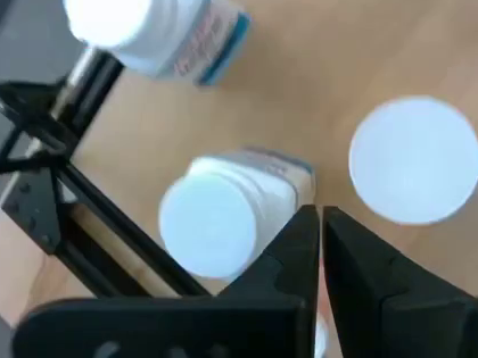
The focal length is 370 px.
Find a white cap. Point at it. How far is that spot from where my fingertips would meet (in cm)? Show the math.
Where the fingertips would meet: at (320, 221), depth: about 11.0 cm
White cap: at (415, 153), depth: about 12.8 cm
Forward = object depth - fingertip depth = 12.8 - 11.0 = 1.8 cm
Right of the fingertips: about 3.5 cm
Down from the fingertips: about -2.0 cm
Distance = sqrt(forward^2 + right^2 + down^2) = sqrt(1.8^2 + 3.5^2 + (-2.0)^2) = 4.4 cm
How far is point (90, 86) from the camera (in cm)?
26.5
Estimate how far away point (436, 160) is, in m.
0.127
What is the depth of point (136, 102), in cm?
22.6
